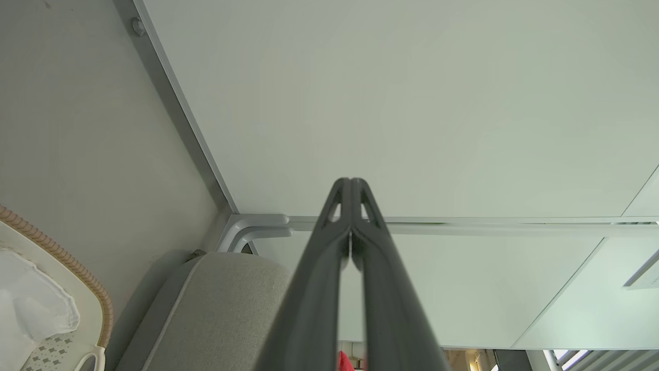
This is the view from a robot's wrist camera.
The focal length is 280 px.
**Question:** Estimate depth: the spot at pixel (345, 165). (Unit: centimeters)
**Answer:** 72.0

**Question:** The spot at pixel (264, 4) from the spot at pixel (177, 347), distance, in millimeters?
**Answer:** 632

